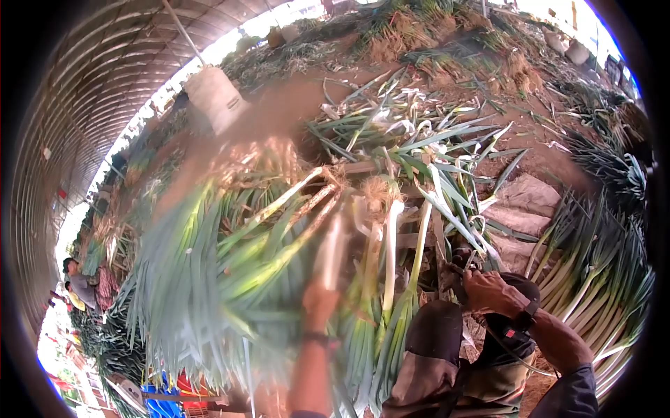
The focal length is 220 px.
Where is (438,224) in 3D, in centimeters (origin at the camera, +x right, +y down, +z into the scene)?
(30.6, 2.1, 58.6)

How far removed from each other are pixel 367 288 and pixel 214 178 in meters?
0.606

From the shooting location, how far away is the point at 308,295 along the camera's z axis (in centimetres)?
49.7

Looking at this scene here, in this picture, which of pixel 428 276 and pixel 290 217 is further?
pixel 428 276

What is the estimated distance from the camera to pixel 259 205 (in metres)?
0.633

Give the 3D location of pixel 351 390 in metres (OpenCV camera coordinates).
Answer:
(0.043, 0.454, 0.427)

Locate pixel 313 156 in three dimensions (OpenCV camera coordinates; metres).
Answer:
(-0.135, -0.379, 1.286)

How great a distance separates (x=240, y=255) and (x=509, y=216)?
1.034 meters

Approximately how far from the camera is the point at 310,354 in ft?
1.093

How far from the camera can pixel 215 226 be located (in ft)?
1.724

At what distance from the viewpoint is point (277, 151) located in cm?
86.2

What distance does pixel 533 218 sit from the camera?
0.658 metres

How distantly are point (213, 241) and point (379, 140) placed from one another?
96.9 cm

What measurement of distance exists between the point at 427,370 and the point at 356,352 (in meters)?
0.200

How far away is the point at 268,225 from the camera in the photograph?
580 mm

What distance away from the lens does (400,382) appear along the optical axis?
349mm

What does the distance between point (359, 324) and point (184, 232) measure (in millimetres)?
530

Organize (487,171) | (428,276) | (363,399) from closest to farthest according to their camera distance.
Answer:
(363,399) → (428,276) → (487,171)

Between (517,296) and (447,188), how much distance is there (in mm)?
471

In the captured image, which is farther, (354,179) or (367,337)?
(354,179)

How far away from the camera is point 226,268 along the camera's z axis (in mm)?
470

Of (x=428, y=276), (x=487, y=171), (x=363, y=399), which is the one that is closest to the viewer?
(x=363, y=399)
